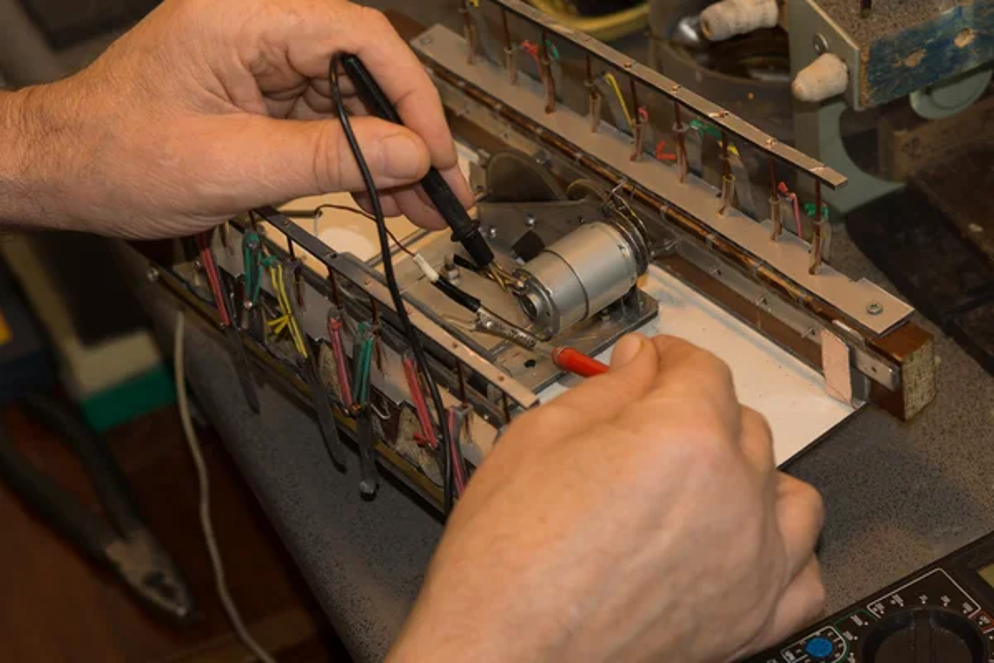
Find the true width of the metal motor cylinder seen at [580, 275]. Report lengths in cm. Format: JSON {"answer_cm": 3.0}
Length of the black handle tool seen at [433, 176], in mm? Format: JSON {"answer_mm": 97}
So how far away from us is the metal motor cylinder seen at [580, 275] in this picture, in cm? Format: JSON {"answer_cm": 74.7}
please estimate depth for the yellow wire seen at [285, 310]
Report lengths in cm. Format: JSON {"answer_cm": 78.3}
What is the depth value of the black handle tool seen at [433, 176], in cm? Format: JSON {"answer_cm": 76.2}
